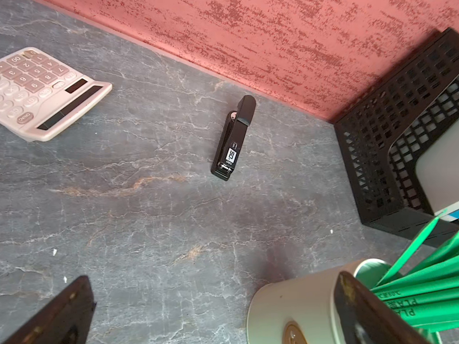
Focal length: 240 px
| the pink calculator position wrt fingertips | Left: 23.1 centimetres / up: 0.6 centimetres / forward: 24.2 centimetres. |
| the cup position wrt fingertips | Right: 7.6 centimetres / down: 14.6 centimetres / forward: 7.8 centimetres. |
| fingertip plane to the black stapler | 29.5 centimetres. |
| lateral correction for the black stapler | Right. |
